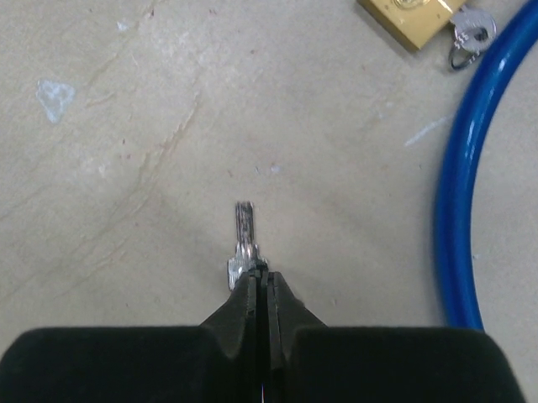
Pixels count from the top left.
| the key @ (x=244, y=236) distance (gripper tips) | 2 centimeters |
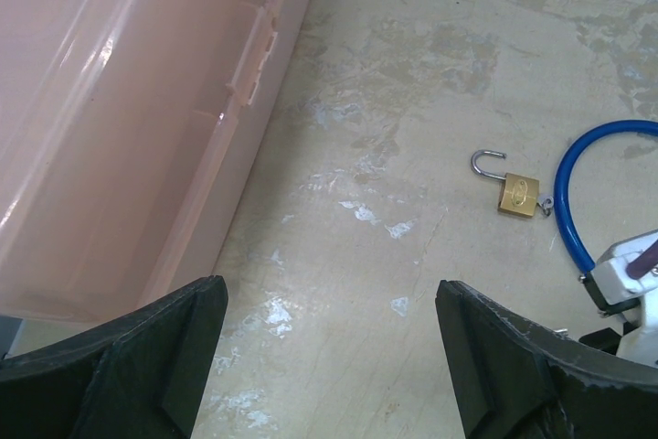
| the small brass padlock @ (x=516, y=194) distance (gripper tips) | 27 centimeters |
